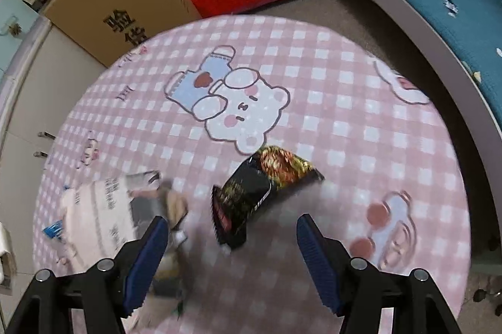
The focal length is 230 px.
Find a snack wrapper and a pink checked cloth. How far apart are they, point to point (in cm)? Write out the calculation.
Snack wrapper: pixel (261, 191), depth ≈ 15.0 cm
Pink checked cloth: pixel (344, 108), depth ≈ 16.4 cm
Gap across the image ≈ 9.1 cm
Depth gap = 16.4 - 15.0 = 1.4 cm
Total distance = √(gap across the image² + depth gap²) = √(9.1² + 1.4²) = 9.2 cm
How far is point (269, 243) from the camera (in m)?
0.156
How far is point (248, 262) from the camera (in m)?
0.157
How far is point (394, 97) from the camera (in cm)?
15.0
